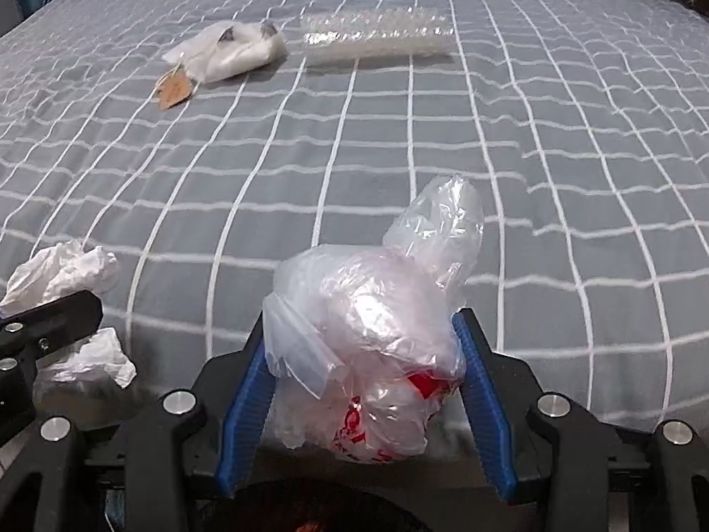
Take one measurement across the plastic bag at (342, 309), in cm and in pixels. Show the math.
Real size ≈ 4.6 cm
Edge pixels: (265, 299), (449, 323)
Apparent size = √((449 - 265)² + (323 - 299)²) = 186 px
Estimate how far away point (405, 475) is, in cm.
30.3
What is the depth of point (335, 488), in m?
0.355
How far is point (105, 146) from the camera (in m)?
0.312
